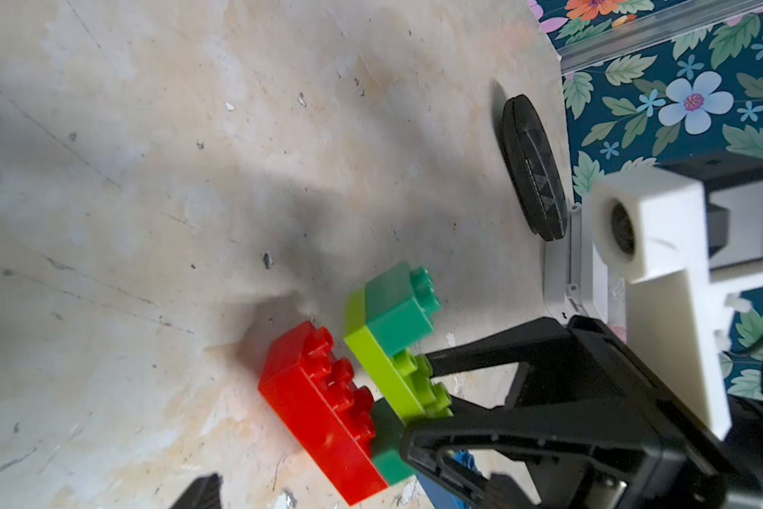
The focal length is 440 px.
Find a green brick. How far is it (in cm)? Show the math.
Location: (401, 302)
Opposite edges: (368, 327), (433, 288)
Apparent span = √((433 - 368)² + (327 - 288)²) = 76 px
True span ≈ 2.6 cm
Depth = focal length × true span / apparent span = 440 × 2.6 / 76 = 15.1 cm
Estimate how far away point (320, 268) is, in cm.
21.9
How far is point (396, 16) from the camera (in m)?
0.316
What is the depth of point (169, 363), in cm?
15.4
